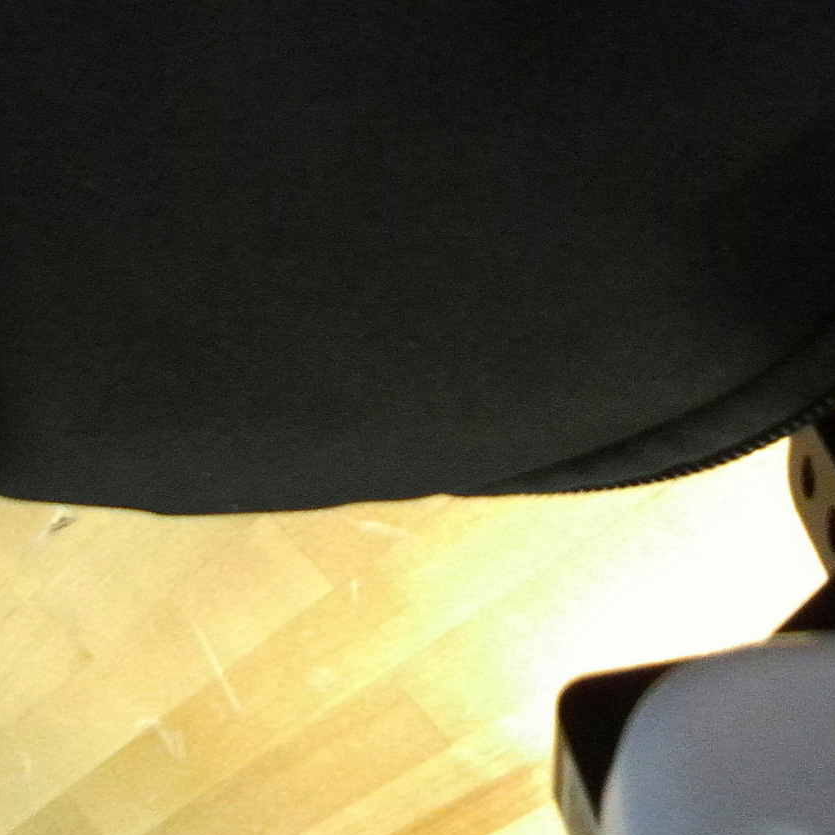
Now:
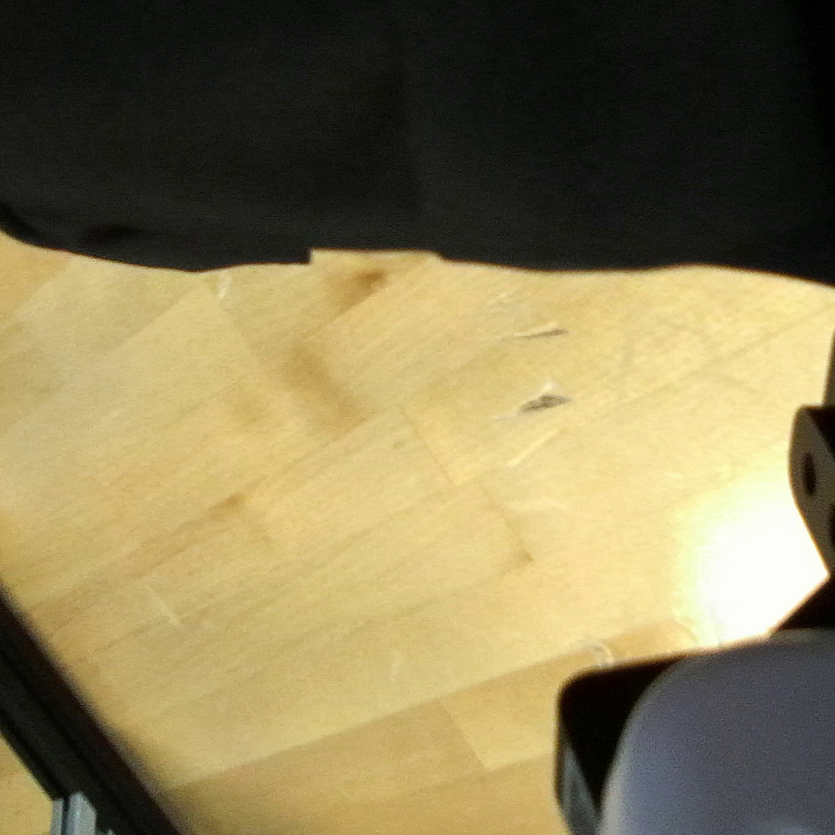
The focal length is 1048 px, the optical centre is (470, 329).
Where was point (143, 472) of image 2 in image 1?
out of view
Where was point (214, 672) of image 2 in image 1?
out of view
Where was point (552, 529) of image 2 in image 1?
[98, 629]
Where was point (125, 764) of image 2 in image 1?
out of view
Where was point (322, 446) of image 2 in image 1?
out of view
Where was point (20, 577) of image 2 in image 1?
out of view
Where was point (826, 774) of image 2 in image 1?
on the gripper
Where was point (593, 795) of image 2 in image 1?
on the gripper
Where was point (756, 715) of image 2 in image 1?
on the gripper
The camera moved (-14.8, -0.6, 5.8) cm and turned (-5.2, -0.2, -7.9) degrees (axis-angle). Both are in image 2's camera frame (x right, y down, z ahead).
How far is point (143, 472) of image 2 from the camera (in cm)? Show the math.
In image 1: out of view, so can't triangulate
Depth ≈ 33.4 cm
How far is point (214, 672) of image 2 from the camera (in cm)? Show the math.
In image 1: out of view, so can't triangulate
Depth ≈ 35.7 cm
